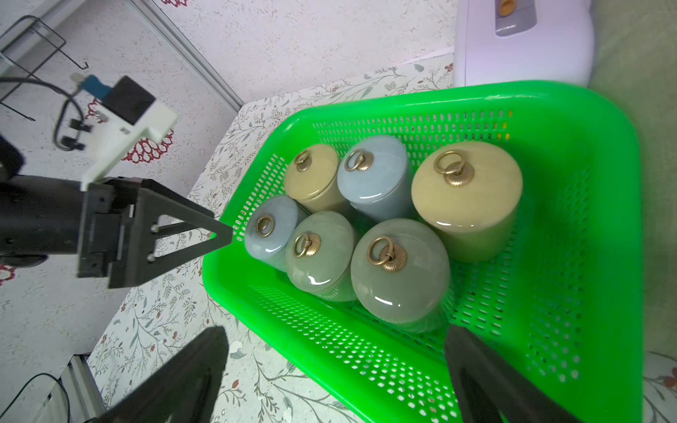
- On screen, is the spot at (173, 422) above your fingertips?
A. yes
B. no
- B
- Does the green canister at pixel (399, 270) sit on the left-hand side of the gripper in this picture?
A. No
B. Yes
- A
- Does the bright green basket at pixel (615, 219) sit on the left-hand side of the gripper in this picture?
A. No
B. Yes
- A
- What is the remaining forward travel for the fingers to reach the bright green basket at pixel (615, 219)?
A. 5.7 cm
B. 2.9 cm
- A
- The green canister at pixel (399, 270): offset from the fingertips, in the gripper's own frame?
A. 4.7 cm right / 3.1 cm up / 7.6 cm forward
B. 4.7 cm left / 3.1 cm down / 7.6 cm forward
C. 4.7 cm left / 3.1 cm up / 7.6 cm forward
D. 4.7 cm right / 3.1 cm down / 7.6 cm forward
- D
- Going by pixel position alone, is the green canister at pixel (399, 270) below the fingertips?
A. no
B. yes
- A
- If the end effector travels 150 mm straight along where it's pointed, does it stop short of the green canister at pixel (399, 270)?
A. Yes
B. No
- B
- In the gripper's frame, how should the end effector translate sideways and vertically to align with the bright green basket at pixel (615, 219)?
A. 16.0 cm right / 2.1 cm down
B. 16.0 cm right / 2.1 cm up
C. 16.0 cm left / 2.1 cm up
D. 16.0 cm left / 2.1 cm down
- B
